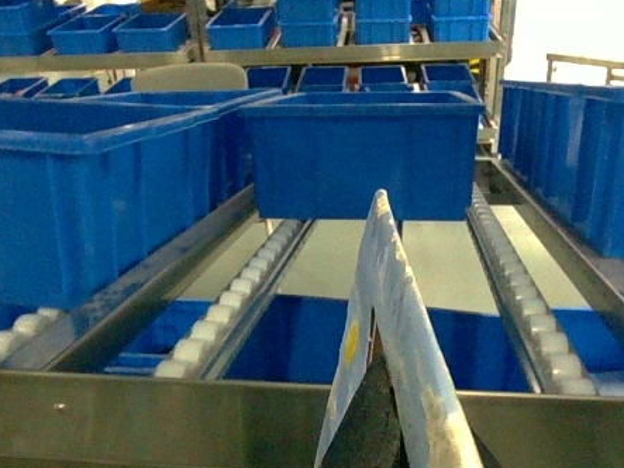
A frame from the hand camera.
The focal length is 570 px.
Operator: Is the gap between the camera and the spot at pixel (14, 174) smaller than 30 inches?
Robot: yes
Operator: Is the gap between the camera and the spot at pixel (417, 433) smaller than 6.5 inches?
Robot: yes
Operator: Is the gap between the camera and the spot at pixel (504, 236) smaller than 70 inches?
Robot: yes
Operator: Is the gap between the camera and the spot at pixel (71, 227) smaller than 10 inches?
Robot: no
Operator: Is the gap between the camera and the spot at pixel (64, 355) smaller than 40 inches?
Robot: yes
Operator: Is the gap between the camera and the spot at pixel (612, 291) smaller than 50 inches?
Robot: yes
